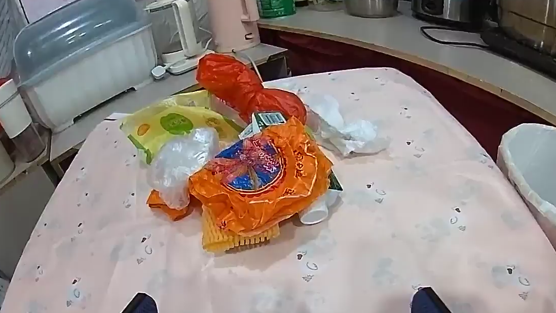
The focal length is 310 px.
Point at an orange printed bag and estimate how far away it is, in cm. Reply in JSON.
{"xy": [261, 181], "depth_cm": 27.3}
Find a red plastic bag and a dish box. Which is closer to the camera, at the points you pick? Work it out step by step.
Red plastic bag: at (251, 85), depth ≈ 38.1 cm
Dish box: at (88, 55), depth ≈ 59.7 cm
Compare the depths: 38.1 < 59.7
Closer to the camera: red plastic bag
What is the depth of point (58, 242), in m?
0.350
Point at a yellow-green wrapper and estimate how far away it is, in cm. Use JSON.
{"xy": [170, 126], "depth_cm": 39.9}
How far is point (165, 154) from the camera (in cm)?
28.5
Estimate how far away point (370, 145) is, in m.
0.378
